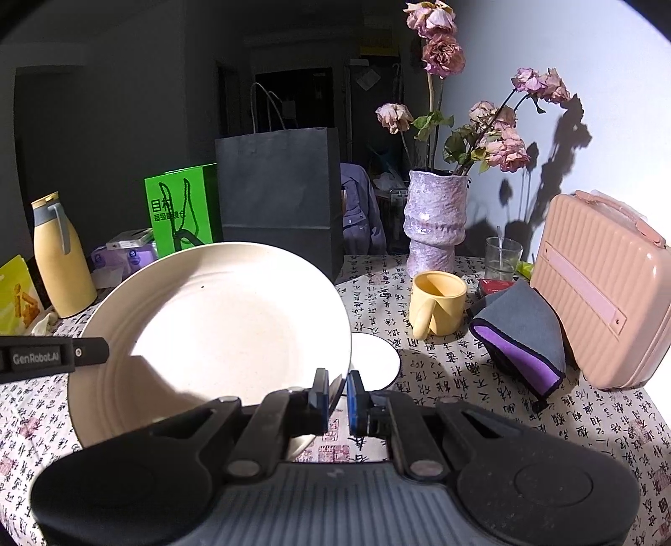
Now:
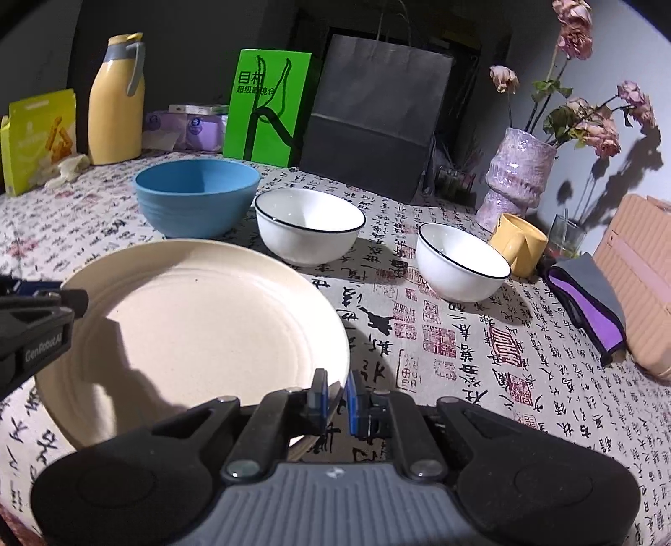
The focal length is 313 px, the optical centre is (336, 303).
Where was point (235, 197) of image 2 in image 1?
hidden
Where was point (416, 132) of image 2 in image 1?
[315, 217]
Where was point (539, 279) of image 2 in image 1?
[467, 330]
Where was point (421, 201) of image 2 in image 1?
[348, 272]
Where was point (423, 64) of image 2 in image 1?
[301, 144]
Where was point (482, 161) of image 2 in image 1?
hidden
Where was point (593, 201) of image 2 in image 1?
[532, 197]
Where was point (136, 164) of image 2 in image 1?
[94, 311]
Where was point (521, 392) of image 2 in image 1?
hidden
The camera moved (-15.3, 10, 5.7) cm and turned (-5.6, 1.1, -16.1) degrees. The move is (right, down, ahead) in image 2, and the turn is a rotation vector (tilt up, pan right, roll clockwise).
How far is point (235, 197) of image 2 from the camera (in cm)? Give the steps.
In image 1: hidden, so can't triangulate
Estimated depth ≈ 29.0 cm
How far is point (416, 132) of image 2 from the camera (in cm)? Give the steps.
In image 1: (315, 217)
Lens distortion: too large to triangulate
Estimated depth ≈ 53.7 cm
